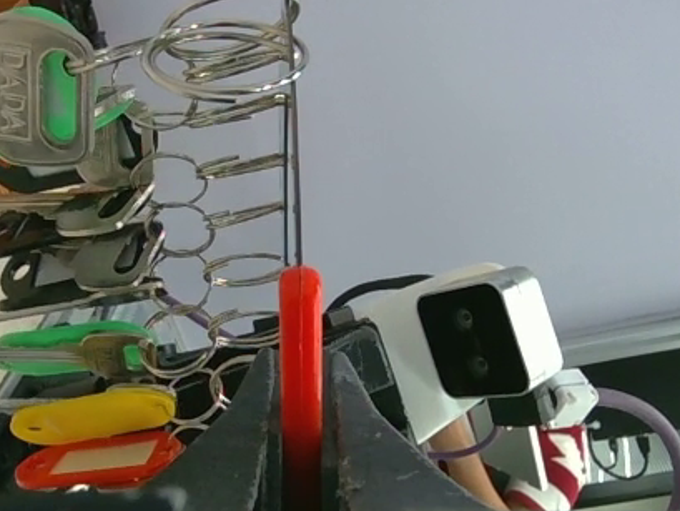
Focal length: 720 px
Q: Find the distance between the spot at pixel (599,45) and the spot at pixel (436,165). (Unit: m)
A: approx. 0.188m
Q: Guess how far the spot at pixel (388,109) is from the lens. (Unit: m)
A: approx. 0.716m
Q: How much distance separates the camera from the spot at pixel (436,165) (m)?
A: approx. 0.747m
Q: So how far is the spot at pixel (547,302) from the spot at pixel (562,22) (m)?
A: approx. 0.311m
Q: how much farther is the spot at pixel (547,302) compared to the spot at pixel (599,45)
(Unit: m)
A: approx. 0.143m
